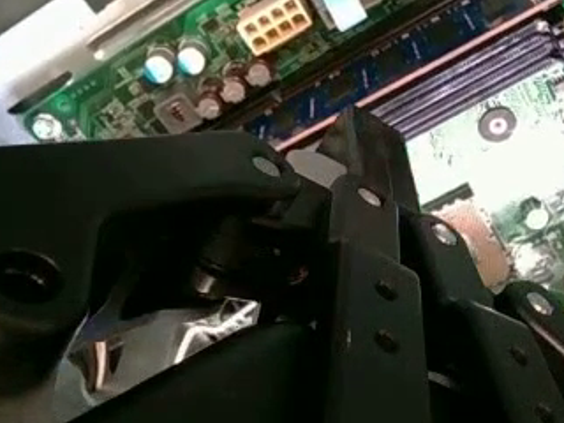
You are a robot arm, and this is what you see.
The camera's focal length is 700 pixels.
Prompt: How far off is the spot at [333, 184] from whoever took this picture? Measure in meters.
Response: Depth: 0.121m.

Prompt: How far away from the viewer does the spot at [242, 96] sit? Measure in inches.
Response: The camera is 7.7in from the spot at [242, 96].

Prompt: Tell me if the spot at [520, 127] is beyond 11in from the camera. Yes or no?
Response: No

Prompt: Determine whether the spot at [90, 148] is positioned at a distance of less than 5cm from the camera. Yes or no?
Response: No

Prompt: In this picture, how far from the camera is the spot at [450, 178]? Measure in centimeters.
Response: About 22.6cm from the camera.

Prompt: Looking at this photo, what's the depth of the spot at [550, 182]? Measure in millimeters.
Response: The depth is 226mm.

